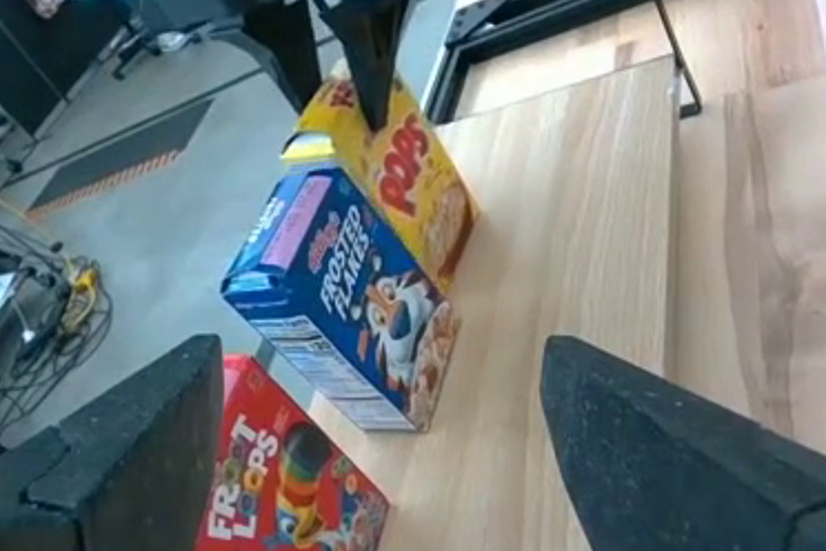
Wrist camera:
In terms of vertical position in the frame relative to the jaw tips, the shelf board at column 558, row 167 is further up.
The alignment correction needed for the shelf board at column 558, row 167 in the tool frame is 5.2 in to the right and 2.0 in down.
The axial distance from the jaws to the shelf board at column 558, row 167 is 12.9 in.
